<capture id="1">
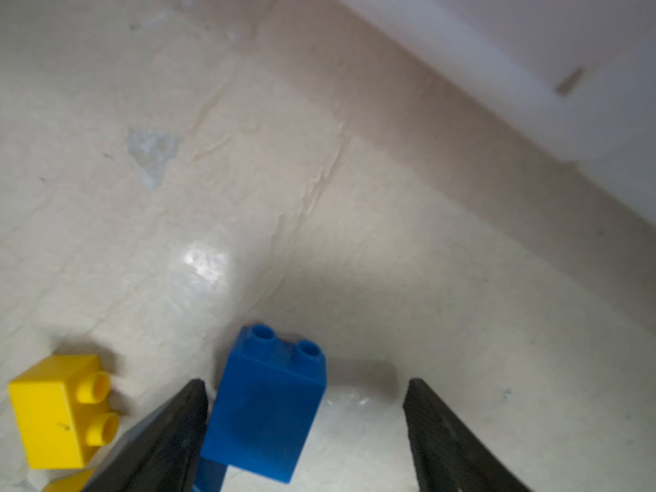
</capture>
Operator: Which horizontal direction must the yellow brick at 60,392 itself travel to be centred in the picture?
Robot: right
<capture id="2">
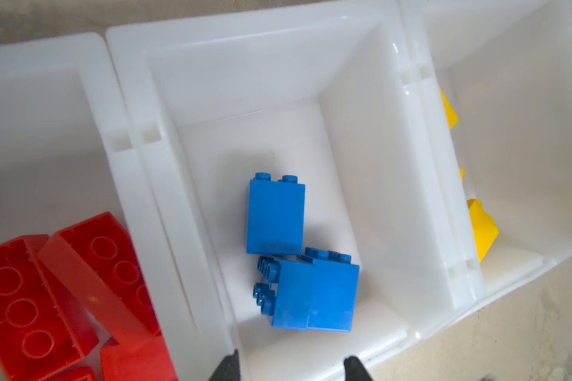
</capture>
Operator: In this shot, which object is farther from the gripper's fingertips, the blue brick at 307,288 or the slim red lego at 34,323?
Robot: slim red lego
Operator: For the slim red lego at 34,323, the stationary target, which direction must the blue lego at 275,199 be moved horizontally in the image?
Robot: left
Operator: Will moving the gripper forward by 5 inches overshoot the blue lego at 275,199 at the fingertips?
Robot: Yes.
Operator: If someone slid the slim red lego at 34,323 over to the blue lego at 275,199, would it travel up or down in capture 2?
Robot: up
